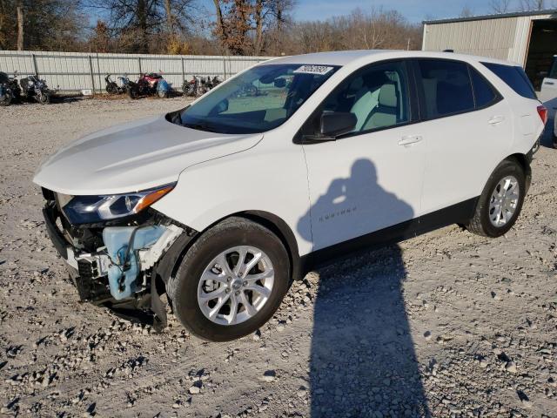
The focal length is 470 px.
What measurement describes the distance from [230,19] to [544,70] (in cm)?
2388

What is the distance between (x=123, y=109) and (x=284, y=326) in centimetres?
1715

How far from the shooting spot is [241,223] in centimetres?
300

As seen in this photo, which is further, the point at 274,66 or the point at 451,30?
the point at 451,30

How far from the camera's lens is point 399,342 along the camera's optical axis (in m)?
3.21

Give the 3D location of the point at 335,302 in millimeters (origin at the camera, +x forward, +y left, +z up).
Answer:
(3707, -454, -744)

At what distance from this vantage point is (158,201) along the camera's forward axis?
2.75 meters

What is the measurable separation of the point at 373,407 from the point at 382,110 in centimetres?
229

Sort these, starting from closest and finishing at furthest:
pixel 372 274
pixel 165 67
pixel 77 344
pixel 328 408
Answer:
pixel 328 408, pixel 77 344, pixel 372 274, pixel 165 67

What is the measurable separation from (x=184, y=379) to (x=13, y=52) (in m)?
23.5

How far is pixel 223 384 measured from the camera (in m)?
2.84

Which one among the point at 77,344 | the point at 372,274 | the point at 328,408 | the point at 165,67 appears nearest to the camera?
the point at 328,408

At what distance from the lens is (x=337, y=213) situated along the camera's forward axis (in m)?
3.46

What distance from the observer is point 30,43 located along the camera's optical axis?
3033 cm

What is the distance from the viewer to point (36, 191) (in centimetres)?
654

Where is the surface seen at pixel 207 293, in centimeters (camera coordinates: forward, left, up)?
(307, 47, -55)

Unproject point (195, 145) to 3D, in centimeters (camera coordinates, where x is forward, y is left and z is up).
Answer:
(315, 56, 43)

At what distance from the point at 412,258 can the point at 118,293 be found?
9.17 feet

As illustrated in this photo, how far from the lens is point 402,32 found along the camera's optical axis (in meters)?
59.9

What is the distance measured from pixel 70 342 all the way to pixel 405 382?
2.24m

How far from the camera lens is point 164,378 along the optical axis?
9.48 ft

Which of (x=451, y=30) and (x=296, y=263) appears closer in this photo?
(x=296, y=263)

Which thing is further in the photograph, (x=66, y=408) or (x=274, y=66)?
(x=274, y=66)
